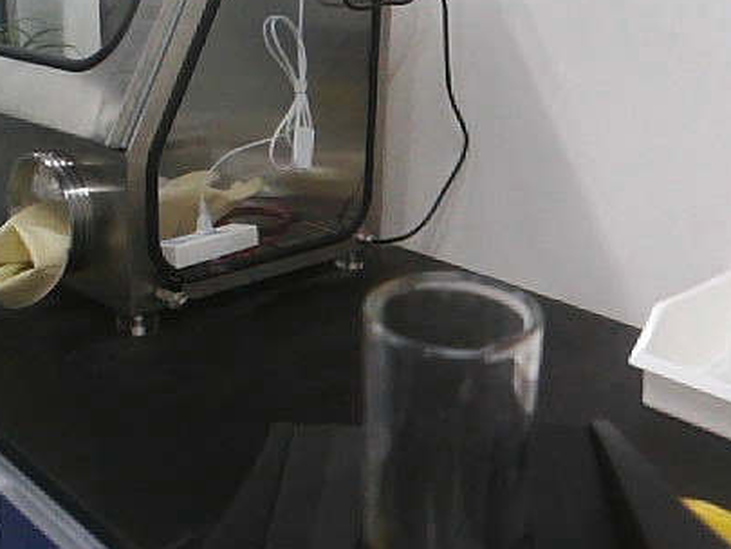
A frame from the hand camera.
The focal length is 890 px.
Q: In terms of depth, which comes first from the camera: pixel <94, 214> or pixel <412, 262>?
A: Pixel <94, 214>.
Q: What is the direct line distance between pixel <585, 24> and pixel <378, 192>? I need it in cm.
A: 40.6 cm.
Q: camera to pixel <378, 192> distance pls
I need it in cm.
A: 139.0 cm.
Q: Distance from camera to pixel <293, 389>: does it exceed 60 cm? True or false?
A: True.
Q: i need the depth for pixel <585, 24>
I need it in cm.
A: 118.3 cm.
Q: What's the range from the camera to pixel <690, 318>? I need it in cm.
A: 103.0 cm.
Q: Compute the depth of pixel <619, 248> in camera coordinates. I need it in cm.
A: 121.3 cm.
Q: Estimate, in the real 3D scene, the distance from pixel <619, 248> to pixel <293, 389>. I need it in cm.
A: 50.8 cm.
